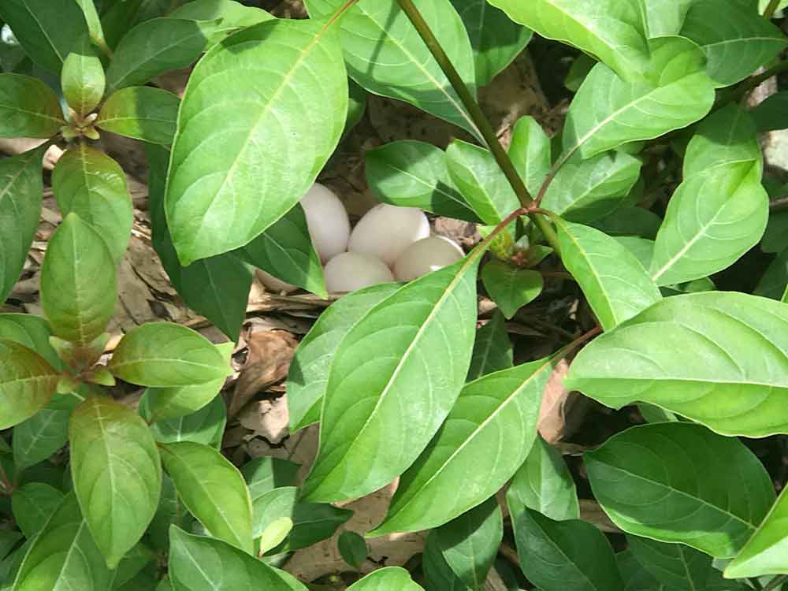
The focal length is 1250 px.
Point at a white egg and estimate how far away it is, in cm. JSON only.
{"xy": [326, 221], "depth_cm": 86.6}
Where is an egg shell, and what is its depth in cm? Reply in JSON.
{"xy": [388, 232], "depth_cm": 86.9}
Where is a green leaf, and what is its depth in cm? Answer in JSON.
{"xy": [254, 132], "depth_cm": 54.0}
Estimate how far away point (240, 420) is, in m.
0.803
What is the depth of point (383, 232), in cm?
87.1
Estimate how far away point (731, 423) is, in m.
0.540
